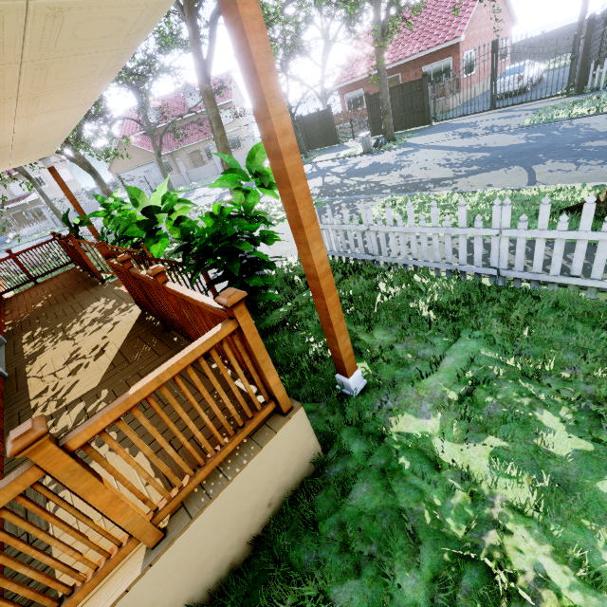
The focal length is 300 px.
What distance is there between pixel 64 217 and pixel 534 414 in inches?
370

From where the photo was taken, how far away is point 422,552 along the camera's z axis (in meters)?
2.03

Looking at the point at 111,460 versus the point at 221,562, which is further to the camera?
the point at 111,460

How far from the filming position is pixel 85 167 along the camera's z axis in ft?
58.3

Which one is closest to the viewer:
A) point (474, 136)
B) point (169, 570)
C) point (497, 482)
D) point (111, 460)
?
point (169, 570)

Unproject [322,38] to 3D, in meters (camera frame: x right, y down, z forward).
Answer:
(2.72, -37.12, 42.50)

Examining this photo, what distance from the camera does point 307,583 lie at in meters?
2.00

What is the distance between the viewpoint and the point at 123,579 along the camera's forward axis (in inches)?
67.4

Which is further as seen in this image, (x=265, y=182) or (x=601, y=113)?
(x=601, y=113)

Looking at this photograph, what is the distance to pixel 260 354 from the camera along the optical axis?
2045 millimetres

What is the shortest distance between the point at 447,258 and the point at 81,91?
17.3 feet

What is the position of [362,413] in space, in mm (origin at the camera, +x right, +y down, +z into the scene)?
(575, 1072, 2943)

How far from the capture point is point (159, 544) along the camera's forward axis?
71.2 inches

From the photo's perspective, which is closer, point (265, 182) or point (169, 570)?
point (169, 570)

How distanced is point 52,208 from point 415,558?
39506mm

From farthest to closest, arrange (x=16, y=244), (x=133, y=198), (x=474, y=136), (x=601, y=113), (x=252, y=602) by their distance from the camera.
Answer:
(x=16, y=244) > (x=474, y=136) > (x=601, y=113) > (x=133, y=198) > (x=252, y=602)

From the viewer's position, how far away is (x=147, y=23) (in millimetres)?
2482

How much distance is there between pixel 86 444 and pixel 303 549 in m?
1.72

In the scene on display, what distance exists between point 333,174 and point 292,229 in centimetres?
1372

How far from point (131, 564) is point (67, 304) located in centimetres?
606

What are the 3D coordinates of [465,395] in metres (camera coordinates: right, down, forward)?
(1.55, 0.88, 2.92)

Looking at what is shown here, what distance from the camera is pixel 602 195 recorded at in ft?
16.3

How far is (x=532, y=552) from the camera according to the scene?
1.89 metres
